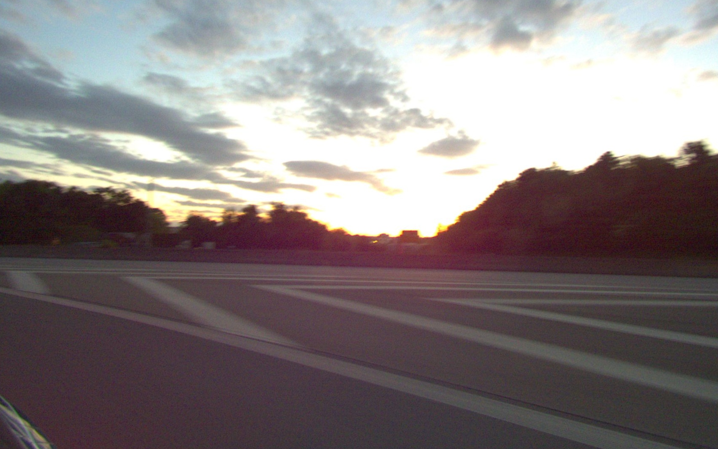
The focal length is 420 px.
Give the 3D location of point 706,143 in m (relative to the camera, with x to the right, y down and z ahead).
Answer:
(42.32, -9.62, 51.35)

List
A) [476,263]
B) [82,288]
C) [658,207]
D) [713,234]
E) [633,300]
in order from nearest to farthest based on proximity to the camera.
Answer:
[633,300], [82,288], [476,263], [713,234], [658,207]

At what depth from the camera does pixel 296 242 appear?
69.3m

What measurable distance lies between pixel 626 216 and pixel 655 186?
15.2ft

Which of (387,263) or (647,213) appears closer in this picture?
(387,263)

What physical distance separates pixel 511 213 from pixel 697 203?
79.3 ft

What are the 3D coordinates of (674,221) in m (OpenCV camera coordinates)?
(34.96, -0.28, 46.89)

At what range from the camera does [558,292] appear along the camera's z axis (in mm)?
9316

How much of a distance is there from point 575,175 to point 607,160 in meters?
10.6

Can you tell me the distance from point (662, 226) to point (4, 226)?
4078 inches

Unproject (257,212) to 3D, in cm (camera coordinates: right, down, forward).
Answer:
(-1917, -217, 7946)

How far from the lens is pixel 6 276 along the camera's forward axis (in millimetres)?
11817

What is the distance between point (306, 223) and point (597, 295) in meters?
65.4

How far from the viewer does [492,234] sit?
62035mm

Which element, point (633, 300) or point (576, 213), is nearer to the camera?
point (633, 300)

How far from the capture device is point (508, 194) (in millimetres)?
68893

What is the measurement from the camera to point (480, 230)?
7117 centimetres

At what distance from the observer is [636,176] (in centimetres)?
6259

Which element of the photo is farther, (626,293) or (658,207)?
(658,207)

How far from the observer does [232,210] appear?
3141 inches

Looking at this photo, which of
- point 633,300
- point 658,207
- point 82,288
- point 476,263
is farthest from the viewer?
point 658,207

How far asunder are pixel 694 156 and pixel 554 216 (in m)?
17.4

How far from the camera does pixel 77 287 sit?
9508 mm
